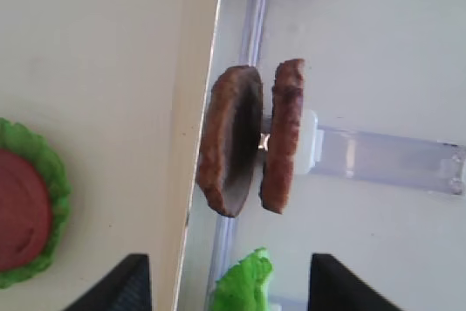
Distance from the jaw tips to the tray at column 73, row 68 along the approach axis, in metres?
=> The approach depth from the fingertips to the tray at column 73, row 68 is about 0.217 m.
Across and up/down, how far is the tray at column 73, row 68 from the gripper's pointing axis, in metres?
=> To center the tray at column 73, row 68 on the tool axis, the gripper moves 0.111 m left and 0.039 m up.
